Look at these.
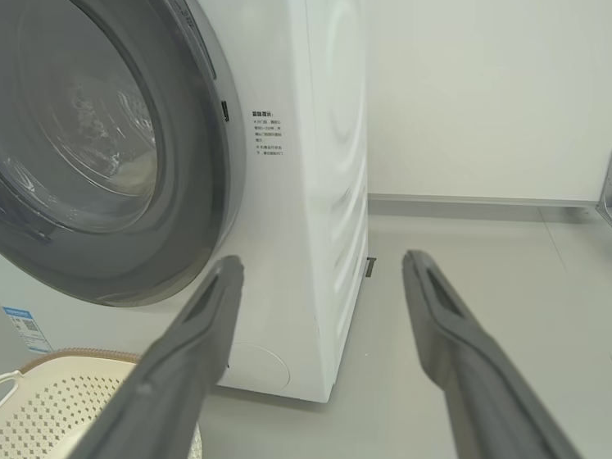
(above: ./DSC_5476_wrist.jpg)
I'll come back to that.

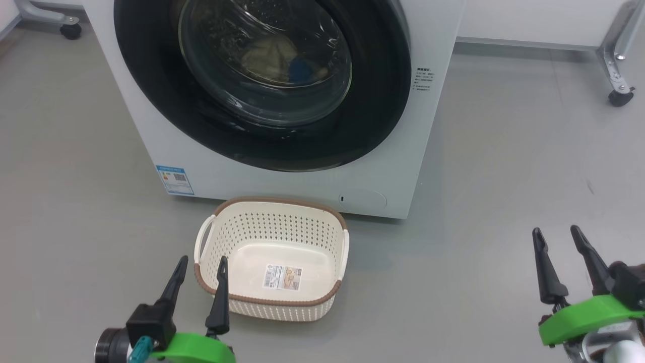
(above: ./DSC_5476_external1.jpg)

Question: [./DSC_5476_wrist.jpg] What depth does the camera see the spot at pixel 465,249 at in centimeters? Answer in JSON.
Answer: {"result_cm": 100.4}

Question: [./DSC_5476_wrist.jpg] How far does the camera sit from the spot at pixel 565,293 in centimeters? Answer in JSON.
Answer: {"result_cm": 83.4}

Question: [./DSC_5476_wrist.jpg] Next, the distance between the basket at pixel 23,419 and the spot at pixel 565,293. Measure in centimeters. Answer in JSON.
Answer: {"result_cm": 99.1}

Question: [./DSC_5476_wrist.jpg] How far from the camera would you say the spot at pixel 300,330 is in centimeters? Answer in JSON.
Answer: {"result_cm": 56.0}

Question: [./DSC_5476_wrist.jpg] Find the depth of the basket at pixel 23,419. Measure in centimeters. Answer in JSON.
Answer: {"result_cm": 59.8}

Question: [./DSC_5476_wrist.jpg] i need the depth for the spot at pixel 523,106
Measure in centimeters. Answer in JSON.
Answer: {"result_cm": 94.3}

